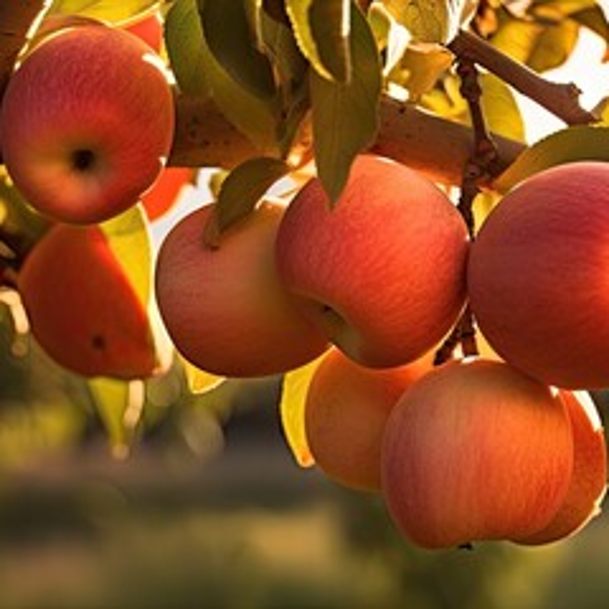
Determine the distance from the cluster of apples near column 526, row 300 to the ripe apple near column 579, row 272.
It comes to 2.2 centimeters.
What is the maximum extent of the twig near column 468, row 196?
It's 10.0 centimeters long.
